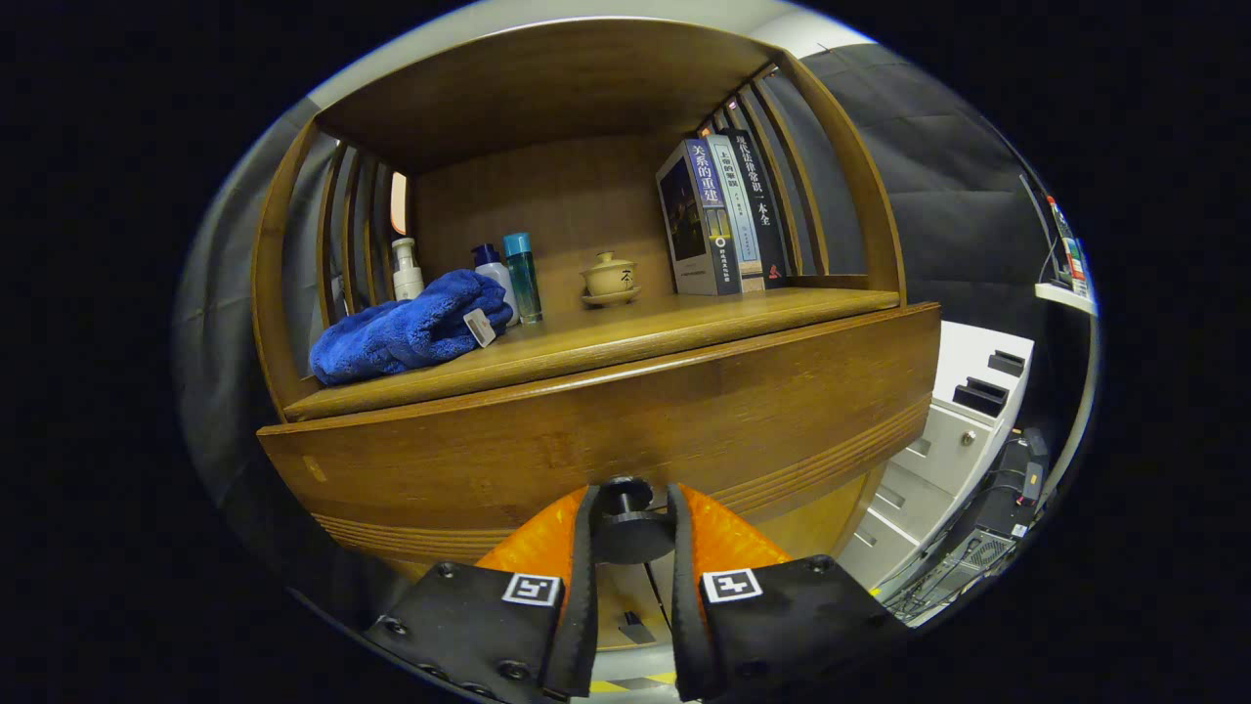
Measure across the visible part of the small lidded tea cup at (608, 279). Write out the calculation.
True size ≈ 7.7 cm
Opposite edges: (584, 280), (635, 278)
Size in pixels = √((635 - 584)² + (280 - 278)²) = 51 px
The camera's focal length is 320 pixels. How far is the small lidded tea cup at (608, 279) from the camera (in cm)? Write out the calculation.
Depth = focal length · true size / size in pixels = 320 · 7.7 / 51 = 48.3 cm
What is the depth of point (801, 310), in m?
0.202
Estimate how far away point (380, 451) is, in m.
0.140
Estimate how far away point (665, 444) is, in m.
0.165
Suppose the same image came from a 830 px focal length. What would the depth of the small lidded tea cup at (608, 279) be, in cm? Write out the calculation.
Depth = focal length · true size / size in pixels = 830 · 7.7 / 51 = 125.3 cm
